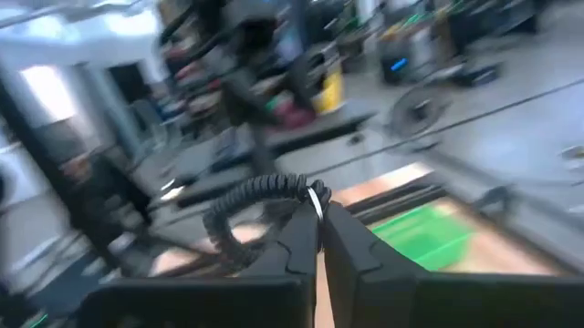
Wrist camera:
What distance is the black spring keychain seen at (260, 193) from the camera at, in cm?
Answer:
12.2 cm from the camera.
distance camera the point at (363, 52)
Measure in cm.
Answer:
Depth: 569.6 cm.
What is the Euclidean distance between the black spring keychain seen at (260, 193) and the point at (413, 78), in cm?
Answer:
Around 533.1 cm.
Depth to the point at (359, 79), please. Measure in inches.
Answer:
Close to 244.2 in.
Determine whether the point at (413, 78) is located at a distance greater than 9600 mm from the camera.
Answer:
No
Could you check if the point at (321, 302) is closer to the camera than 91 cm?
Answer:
Yes
